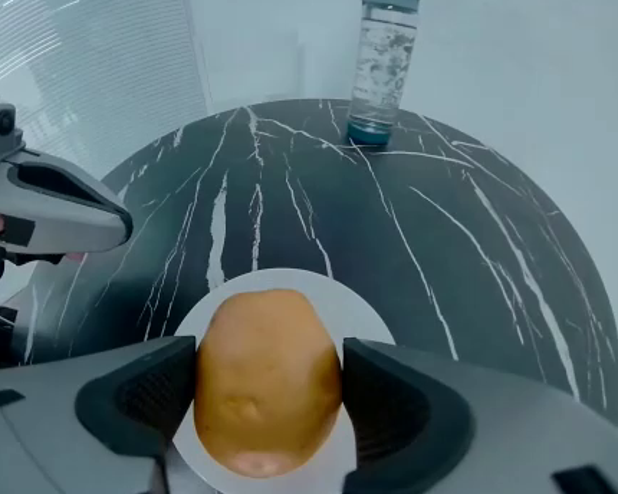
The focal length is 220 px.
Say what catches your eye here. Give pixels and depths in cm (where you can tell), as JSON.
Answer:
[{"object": "round orange-brown potato", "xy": [266, 384], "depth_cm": 6.6}, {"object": "clear water bottle", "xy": [385, 48]}, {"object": "small white plate", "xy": [345, 300], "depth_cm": 15.4}]

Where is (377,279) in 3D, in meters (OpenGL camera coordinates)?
(0.057, -0.027, -0.180)

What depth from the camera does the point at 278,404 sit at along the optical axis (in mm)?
63

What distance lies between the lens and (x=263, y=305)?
0.093 metres

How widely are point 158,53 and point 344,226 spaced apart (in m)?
0.937

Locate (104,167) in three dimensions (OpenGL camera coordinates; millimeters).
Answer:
(-891, 347, -660)

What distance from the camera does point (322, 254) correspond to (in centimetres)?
18.9

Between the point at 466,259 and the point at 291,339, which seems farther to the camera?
the point at 466,259

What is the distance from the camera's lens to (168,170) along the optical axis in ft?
0.819

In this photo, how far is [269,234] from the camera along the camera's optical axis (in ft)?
0.646

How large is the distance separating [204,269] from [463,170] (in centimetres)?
37.6

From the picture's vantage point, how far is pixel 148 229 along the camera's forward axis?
0.189 meters

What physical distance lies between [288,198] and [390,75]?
0.210m

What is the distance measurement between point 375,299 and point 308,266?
0.060m

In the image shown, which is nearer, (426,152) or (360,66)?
(360,66)

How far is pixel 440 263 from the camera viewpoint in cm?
19.4

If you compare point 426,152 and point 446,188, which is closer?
point 446,188

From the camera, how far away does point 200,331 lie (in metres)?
0.133
